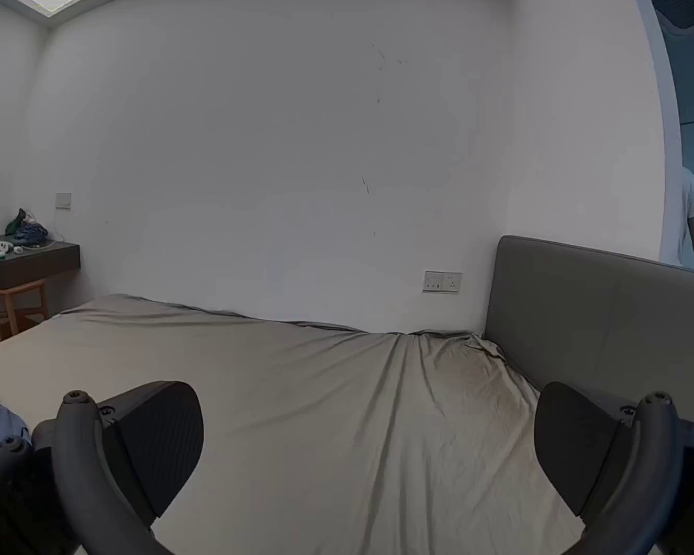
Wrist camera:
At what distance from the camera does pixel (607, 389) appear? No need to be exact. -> Approximately 54cm.
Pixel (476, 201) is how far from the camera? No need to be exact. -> Approximately 125cm.
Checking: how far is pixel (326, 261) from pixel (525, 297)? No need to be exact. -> ~85cm
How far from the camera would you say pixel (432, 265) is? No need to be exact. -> I'd say 132cm.
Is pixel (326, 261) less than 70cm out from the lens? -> No.
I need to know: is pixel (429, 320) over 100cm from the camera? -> Yes.
